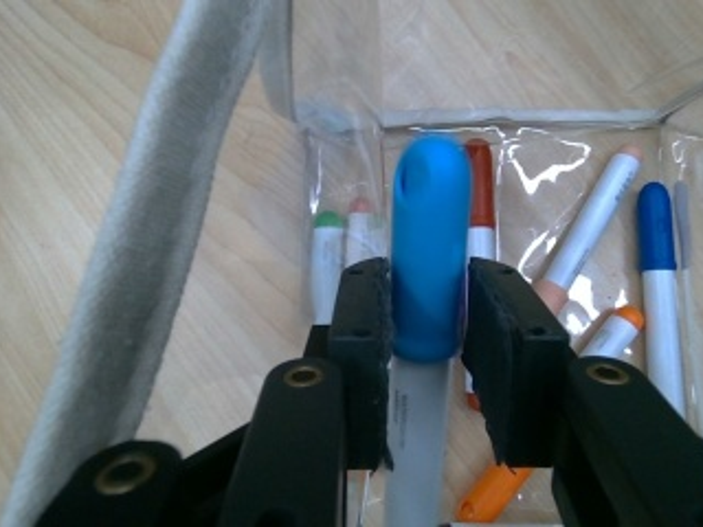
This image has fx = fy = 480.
Q: Is the spot at pixel (666,181) more distant from the camera than 50 cm?
(A) Yes
(B) No
A: B
Q: Give me the range from the camera to the spot at pixel (523,268).
(A) 34.7 cm
(B) 24.5 cm
(C) 49.2 cm
(D) 17.2 cm
A: B
Q: Looking at this photo, what's the depth of the spot at pixel (660,196)?
(A) 45.4 cm
(B) 23.6 cm
(C) 12.2 cm
A: B
Q: what is distance of the spot at pixel (682,231) to the camera
(A) 24.4 cm
(B) 48.7 cm
(C) 193.8 cm
(D) 97.2 cm
A: A
Q: Guess how far the spot at pixel (216,345) is from the lens.
(A) 24.3 cm
(B) 11.5 cm
A: A
Q: Where along the depth axis is the spot at pixel (655,113), counting from the camera?
(A) 25.1 cm
(B) 11.5 cm
(C) 5.3 cm
A: A
Q: distance from camera to the spot at pixel (649,23)?
(A) 44.2 cm
(B) 26.5 cm
A: B
